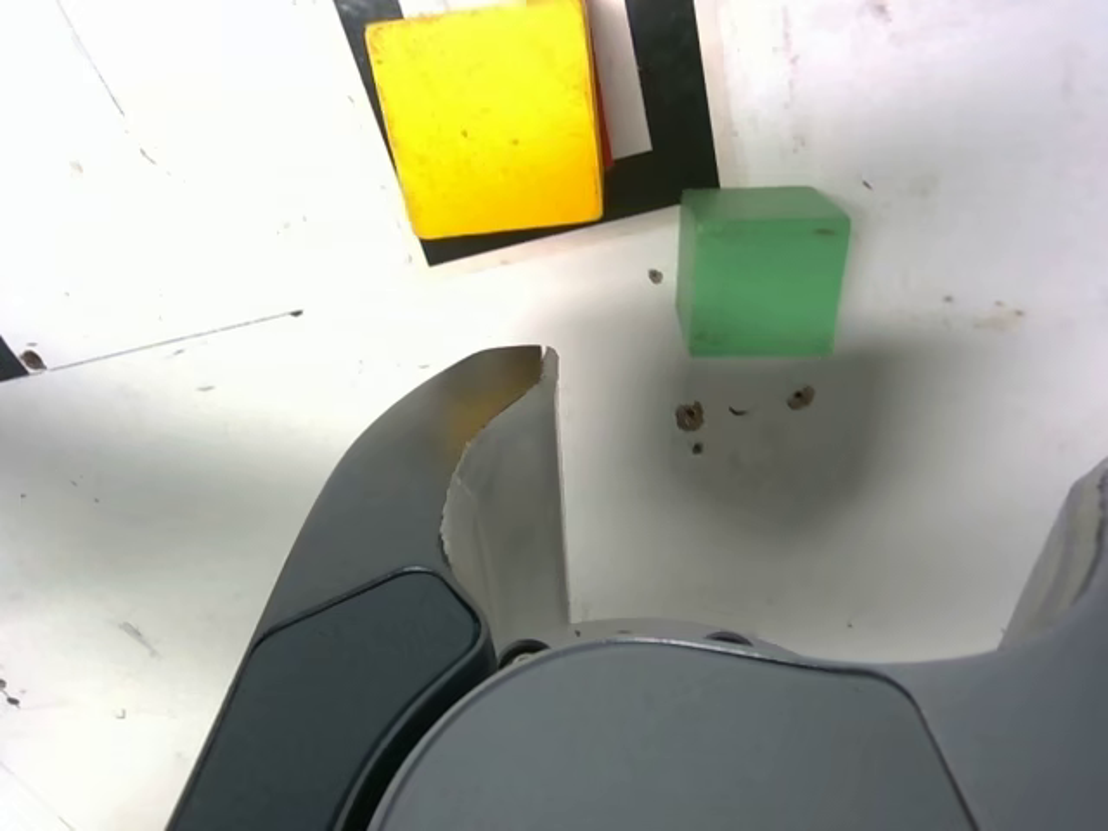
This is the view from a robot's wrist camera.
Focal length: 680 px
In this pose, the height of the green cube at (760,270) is 4 cm.
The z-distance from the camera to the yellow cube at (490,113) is 13 cm.
